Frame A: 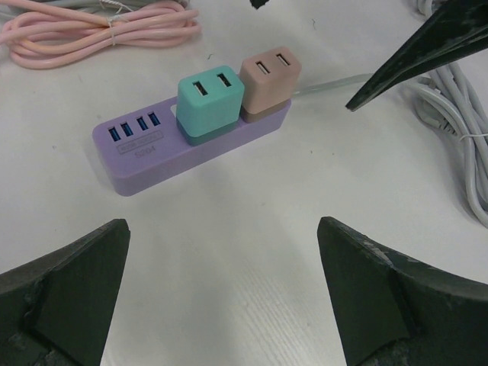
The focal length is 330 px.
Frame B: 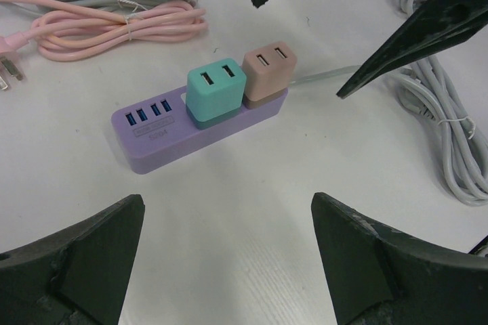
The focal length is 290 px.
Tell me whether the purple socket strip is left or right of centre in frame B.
left
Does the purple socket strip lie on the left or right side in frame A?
left
